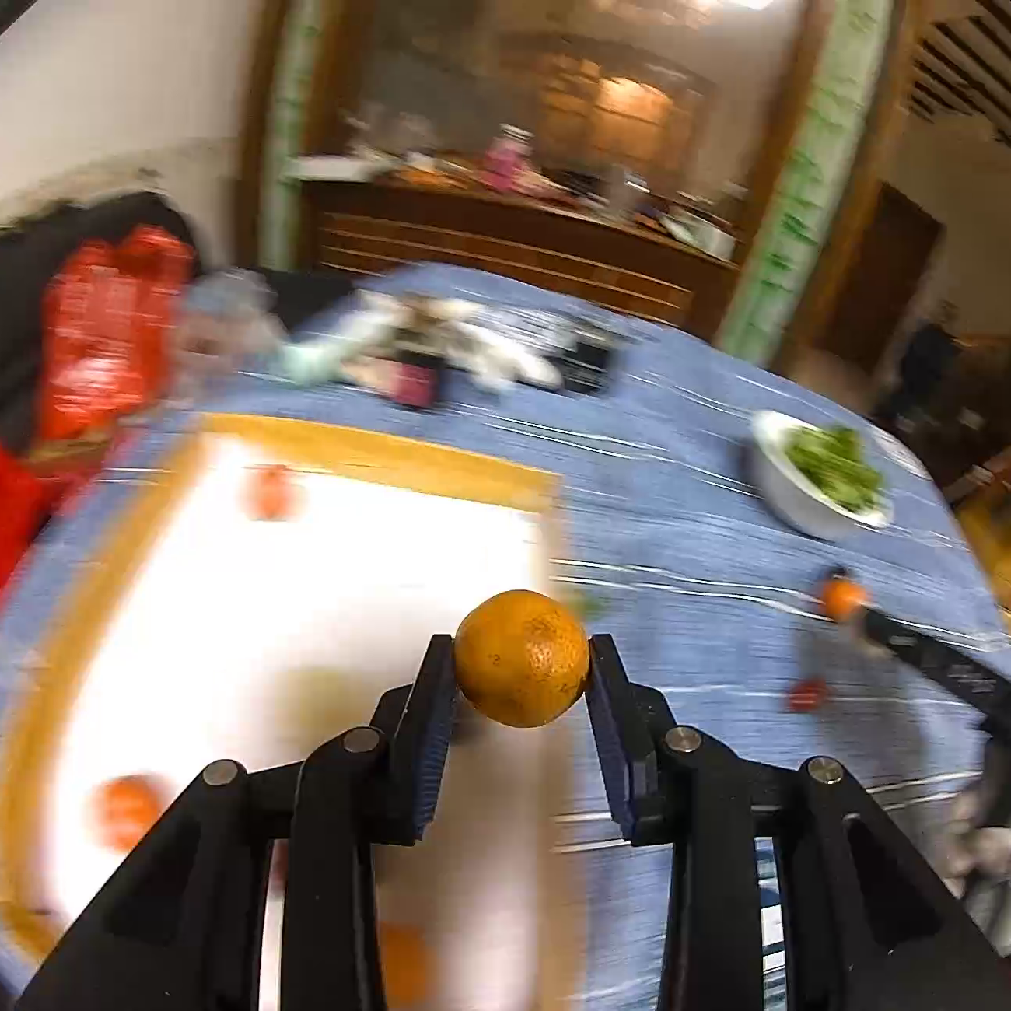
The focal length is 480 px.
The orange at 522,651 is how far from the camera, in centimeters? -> Roughly 10.8 cm from the viewpoint.
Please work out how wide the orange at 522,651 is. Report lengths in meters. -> Roughly 0.034 m.
